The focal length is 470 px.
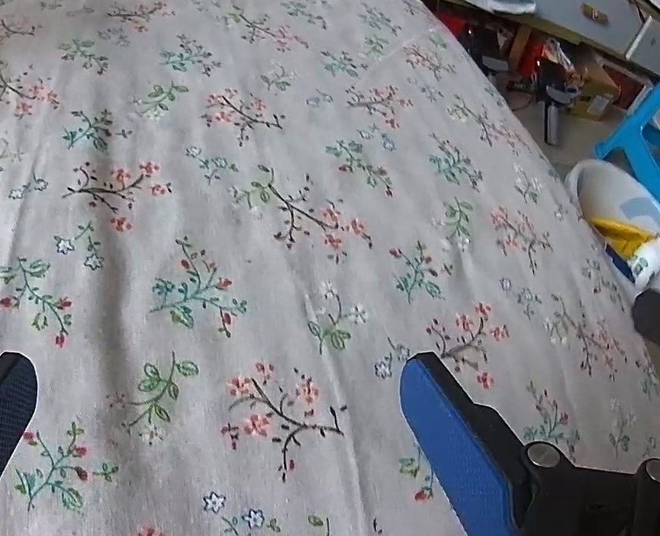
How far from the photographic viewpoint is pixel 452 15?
0.921 meters

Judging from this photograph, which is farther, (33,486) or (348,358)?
(348,358)

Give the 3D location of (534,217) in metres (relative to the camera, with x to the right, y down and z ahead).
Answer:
(0.157, -0.034, 0.331)

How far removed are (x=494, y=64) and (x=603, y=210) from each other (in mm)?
603

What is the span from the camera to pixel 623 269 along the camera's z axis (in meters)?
0.410

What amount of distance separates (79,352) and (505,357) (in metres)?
0.223

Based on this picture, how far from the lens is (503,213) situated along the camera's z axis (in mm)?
322

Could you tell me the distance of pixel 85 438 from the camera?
0.162m

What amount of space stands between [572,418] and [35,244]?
0.315m

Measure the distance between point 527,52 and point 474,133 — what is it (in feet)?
2.895

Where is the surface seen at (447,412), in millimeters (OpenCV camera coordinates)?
(26, 31, 95)

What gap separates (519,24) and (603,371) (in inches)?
40.13

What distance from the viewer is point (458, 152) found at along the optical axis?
13.50 inches

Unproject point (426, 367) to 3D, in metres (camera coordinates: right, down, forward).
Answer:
(0.024, 0.024, 0.109)

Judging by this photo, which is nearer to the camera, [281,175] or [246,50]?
[281,175]

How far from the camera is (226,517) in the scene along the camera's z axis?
0.553 ft

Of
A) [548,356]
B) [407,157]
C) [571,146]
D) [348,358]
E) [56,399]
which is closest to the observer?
[56,399]

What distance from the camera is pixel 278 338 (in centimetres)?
21.9

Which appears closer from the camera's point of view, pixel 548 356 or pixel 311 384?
pixel 311 384

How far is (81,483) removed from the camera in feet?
0.499

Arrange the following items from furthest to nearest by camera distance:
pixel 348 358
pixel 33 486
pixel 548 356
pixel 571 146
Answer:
pixel 571 146 > pixel 548 356 > pixel 348 358 > pixel 33 486

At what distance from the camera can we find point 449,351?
9.71 inches

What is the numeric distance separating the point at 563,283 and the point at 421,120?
0.532 feet
